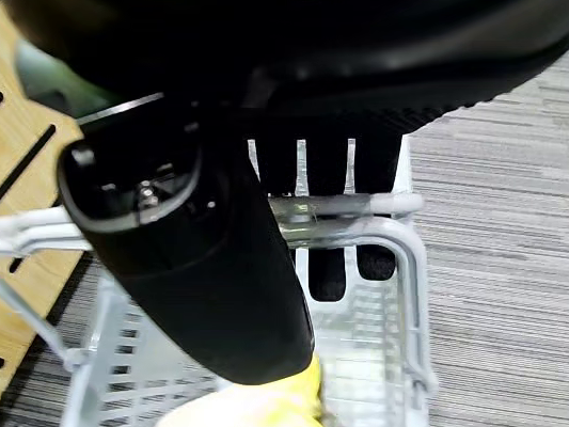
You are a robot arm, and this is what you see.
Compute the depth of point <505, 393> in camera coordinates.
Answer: Estimated at 20.2 inches.
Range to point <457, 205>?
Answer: I'd say 30.8 inches.
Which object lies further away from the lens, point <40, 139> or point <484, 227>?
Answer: Point <484, 227>.
